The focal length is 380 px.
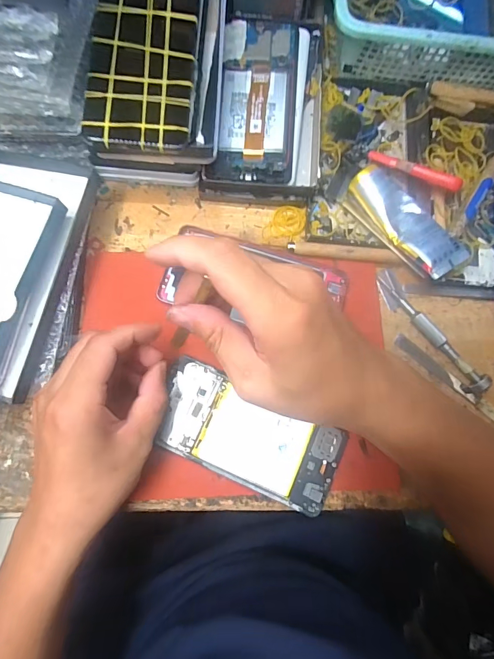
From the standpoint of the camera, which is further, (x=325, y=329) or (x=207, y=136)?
(x=207, y=136)

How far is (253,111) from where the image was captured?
0.33m

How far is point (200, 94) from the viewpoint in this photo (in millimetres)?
295

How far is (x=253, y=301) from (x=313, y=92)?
0.900 feet

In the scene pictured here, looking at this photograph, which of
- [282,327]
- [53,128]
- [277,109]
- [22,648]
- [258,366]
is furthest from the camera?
[277,109]

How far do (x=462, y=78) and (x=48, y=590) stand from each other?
0.52 meters

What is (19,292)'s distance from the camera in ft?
0.88

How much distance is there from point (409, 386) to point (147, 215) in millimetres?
263

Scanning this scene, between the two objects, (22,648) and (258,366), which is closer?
(258,366)

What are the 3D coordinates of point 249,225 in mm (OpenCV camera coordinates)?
(2, -96, 346)

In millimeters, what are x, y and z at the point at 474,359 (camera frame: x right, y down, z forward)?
(199, 27, 329)

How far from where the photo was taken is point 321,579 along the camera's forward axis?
1.288ft

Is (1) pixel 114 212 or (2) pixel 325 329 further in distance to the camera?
(1) pixel 114 212

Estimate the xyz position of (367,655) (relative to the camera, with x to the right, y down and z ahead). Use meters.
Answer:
(0.095, 0.256, 0.295)

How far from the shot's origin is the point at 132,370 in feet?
0.93

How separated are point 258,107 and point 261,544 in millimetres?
451

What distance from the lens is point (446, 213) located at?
1.118ft

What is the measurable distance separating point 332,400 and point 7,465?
0.26 meters

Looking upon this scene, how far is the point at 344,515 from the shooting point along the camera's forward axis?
0.47m

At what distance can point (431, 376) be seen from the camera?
0.33 metres

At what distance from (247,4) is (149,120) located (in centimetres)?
18.4

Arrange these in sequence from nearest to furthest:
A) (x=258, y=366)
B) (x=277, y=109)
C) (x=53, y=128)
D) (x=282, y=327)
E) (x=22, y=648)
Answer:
(x=282, y=327) → (x=258, y=366) → (x=22, y=648) → (x=53, y=128) → (x=277, y=109)

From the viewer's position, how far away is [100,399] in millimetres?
230
